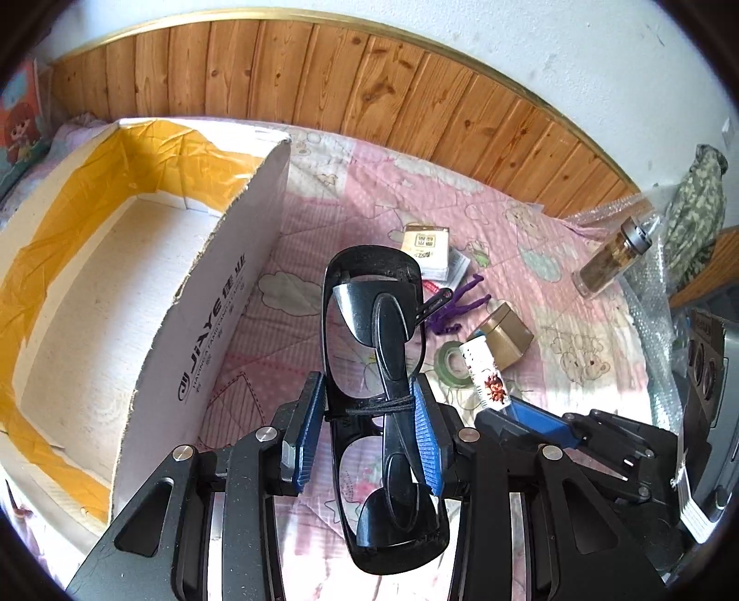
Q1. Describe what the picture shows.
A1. Black gripper jaws with blue pads hold black-framed glasses above a pink patterned quilt, with an open white box on the left and several small items scattered nearby.

Q2. How far does the camera sit from the surface at (341, 362) (millimeters)? A rough figure will do.
A2. In this image, the depth of the surface at (341, 362) is roughly 241 mm.

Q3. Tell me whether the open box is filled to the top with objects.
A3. No, it looks empty.

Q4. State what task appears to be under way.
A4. A gripper is holding a pair of black-framed glasses, perhaps to put them in the open box.

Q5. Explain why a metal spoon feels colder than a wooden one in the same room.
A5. Metal conducts heat away from your hand faster than wood does.

